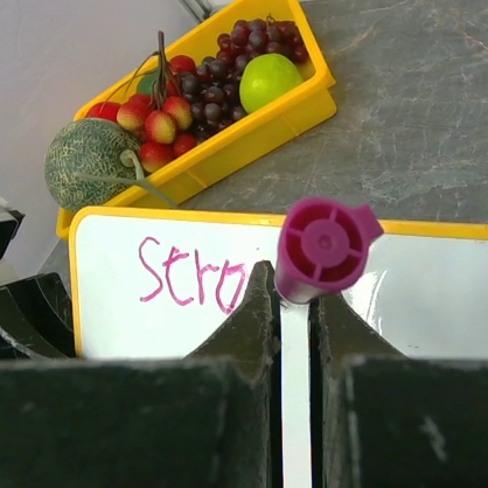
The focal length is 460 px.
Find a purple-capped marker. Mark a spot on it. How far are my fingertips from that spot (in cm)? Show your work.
Where the fingertips would meet: pixel (296, 276), depth ≈ 14.9 cm
Purple-capped marker: pixel (327, 236), depth ≈ 7.4 cm
Ahead = object depth − fingertip depth = 7.4 − 14.9 = -7.5 cm
Right of the fingertips ≈ 0.6 cm
Down from the fingertips ≈ -1.6 cm
Total distance = √(ahead² + right² + down²) = √((-7.5)² + 0.6² + (-1.6)²) = 7.7 cm
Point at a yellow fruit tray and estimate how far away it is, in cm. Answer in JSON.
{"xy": [294, 113], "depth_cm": 47.7}
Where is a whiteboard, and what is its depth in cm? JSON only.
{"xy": [447, 290], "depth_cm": 17.8}
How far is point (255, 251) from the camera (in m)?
0.23
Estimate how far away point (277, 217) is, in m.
0.22
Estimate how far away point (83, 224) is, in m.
0.30
